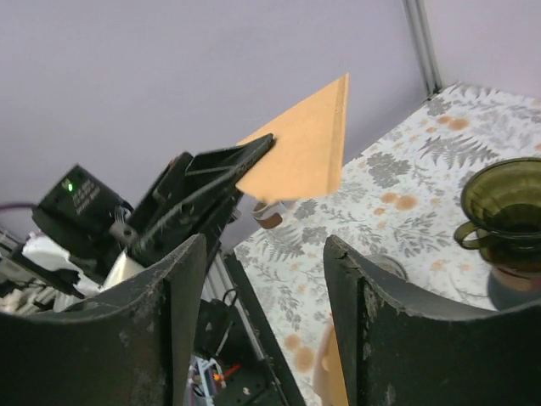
Judging from the image, how far is the point at 509,262 from the point at 20,210 (cm)? Answer: Around 83.0 centimetres.
Is the point at 501,274 nearer than 21 centimetres to the camera or not? Answer: No.
ok so the point at 509,262 and the point at 20,210, which one is further away from the camera in this shot Answer: The point at 20,210.
Give the depth of the point at 86,31 relative to the camera. [cm] Answer: Around 57.4 centimetres.
Estimate the distance between the camera and the point at 143,29. [cm] Answer: Around 60.4 centimetres.
